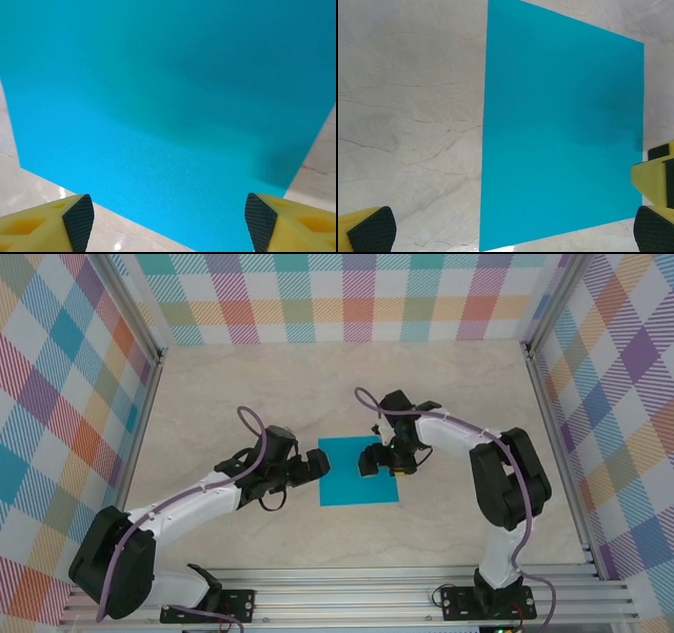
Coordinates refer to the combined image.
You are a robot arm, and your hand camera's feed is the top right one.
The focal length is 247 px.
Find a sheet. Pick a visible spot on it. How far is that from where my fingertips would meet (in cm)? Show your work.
Where the fingertips would meet: pixel (513, 219), depth ≈ 9.3 cm
Sheet: pixel (562, 126), depth ≈ 21.9 cm
Forward = object depth − fingertip depth = 21.9 − 9.3 = 12.6 cm
Right of the fingertips ≈ 4.4 cm
Down from the fingertips ≈ -3.6 cm
Distance = √(forward² + right² + down²) = √(12.6² + 4.4² + (-3.6)²) = 13.8 cm
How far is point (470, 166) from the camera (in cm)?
17.7
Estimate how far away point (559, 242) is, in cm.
21.6
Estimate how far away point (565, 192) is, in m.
0.22
